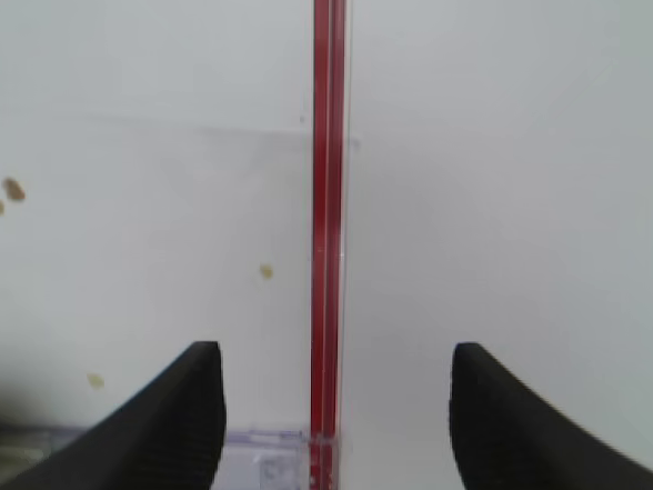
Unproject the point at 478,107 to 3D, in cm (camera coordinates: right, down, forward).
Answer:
(5.1, -4.7, 18.2)

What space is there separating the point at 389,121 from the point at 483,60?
0.036 m

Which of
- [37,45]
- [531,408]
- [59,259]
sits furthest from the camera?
[59,259]

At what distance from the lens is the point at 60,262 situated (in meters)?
0.206

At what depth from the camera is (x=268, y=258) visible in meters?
0.202

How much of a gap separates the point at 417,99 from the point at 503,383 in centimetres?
11.4

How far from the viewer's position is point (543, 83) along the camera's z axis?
0.179 m

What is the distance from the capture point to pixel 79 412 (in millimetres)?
224

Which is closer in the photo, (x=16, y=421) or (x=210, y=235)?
(x=210, y=235)

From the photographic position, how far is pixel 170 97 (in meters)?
0.186

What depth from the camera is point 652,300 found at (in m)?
0.200

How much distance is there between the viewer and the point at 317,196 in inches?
7.63

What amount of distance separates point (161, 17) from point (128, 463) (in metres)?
0.150

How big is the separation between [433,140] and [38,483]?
0.500 feet

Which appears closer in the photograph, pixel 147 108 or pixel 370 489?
pixel 147 108

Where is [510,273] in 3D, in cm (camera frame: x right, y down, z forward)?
(6.8, 1.1, 19.9)

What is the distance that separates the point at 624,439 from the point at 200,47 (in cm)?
21.9

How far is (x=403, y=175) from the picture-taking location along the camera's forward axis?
190 millimetres

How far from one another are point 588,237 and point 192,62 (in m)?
0.151

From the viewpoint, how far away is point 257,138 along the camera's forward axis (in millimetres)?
189

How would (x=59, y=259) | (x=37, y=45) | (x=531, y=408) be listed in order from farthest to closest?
(x=59, y=259) > (x=37, y=45) > (x=531, y=408)

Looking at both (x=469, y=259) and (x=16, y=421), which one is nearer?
(x=469, y=259)

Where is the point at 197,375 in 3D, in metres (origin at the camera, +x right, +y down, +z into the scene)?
(-0.023, 0.023, 0.099)
